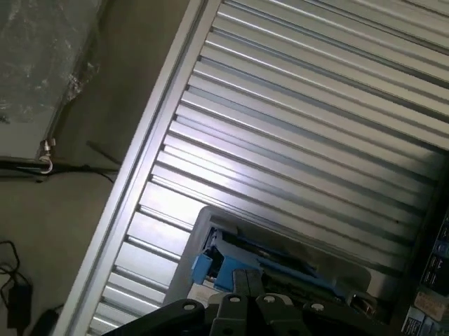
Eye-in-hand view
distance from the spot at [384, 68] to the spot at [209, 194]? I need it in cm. That's roughly 26 cm.
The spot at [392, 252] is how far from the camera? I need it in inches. I'd say 13 in.
